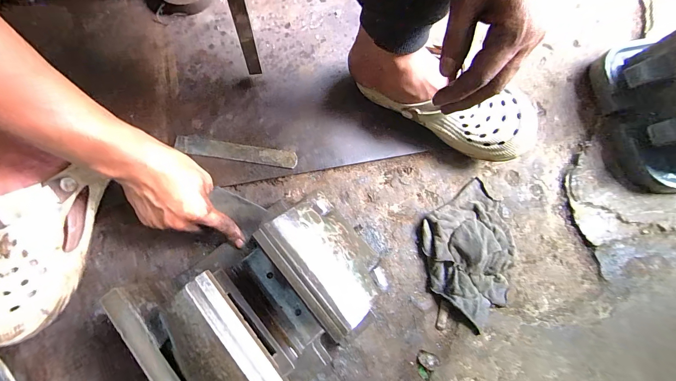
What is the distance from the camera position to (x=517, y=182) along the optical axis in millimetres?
441

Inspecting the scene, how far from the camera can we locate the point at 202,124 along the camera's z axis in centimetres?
42.5

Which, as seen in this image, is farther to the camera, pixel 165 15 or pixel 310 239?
pixel 165 15

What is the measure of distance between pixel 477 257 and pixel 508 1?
0.289 m

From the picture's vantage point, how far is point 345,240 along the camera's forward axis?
0.854 ft

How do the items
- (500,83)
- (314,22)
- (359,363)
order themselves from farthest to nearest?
(314,22)
(359,363)
(500,83)

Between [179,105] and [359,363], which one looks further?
[179,105]

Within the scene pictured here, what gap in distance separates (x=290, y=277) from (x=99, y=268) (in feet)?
1.036

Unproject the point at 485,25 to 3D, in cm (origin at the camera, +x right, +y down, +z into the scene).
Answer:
(10.5, -11.8, 21.7)

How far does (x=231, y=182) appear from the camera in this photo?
413mm

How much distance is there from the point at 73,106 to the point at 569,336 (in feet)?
1.936

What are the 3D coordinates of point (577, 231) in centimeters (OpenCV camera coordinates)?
(33.4, 5.7, 42.2)

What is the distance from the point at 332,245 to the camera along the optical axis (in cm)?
24.6

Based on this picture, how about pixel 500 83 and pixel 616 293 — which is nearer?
pixel 500 83

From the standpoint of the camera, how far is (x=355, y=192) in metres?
0.429

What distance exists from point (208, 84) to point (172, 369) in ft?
1.201

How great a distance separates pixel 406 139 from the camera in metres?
0.444

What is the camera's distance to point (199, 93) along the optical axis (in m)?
0.441

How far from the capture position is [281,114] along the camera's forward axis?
1.461 feet

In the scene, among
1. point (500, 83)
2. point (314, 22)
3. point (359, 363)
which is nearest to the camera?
point (500, 83)

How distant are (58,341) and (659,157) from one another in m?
0.815

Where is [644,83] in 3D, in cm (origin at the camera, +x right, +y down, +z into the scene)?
(49.2, -17.2, 48.5)

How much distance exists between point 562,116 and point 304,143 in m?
0.397
